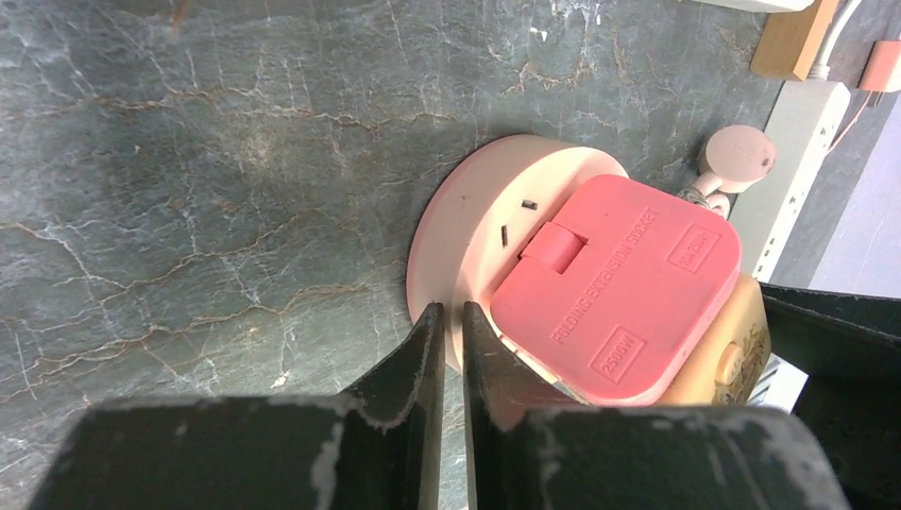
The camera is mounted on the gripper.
If the white power strip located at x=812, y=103 and the pink folding extension socket exchange spots in this image, where does the white power strip sit relative to the pink folding extension socket, right or left?
(A) left
(B) right
Answer: A
If you stuck a marker halfway between the pink folding extension socket and the white power strip, which side of the marker would the pink folding extension socket be on, right or left?
(A) left
(B) right
Answer: A
